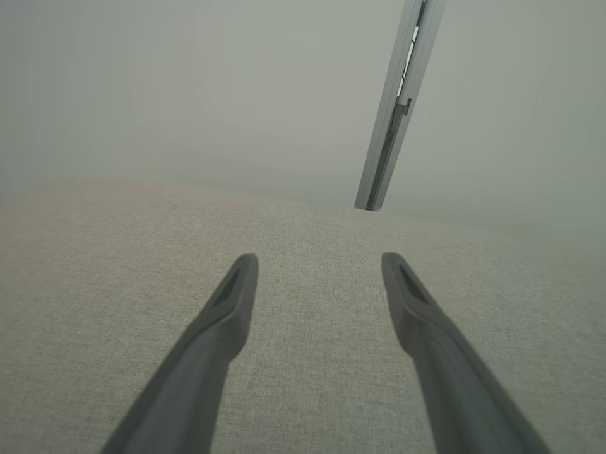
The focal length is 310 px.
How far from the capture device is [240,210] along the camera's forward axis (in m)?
0.392

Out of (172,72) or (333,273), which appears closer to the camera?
(333,273)

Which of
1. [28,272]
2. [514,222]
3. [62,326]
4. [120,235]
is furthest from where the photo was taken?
[514,222]

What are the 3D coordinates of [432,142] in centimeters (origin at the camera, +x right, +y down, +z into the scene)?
(27.7, -18.2, 64.6)

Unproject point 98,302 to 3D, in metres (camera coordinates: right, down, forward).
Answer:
(-0.149, 0.055, 0.236)

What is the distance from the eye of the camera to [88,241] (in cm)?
29.8

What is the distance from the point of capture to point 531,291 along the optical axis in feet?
1.012

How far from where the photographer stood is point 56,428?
163 mm

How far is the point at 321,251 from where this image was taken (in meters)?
0.327

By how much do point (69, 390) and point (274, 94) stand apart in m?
0.564

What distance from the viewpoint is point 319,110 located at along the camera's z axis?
62.2 cm

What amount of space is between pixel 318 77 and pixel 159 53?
300 millimetres

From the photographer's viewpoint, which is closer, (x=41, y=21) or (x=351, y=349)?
(x=351, y=349)

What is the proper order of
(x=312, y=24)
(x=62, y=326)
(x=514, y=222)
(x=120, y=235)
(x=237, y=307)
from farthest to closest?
(x=514, y=222) → (x=312, y=24) → (x=120, y=235) → (x=62, y=326) → (x=237, y=307)

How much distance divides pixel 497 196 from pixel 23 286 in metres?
0.806

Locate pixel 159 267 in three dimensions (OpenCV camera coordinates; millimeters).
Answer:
(-123, 35, 276)

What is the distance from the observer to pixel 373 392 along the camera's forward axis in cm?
19.8

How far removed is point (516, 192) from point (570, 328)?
1.670ft

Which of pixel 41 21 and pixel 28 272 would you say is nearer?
pixel 28 272

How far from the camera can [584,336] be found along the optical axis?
25.9cm

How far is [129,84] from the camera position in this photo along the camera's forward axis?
615mm

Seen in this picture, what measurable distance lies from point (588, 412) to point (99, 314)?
1.149 ft

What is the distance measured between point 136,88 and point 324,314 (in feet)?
2.001
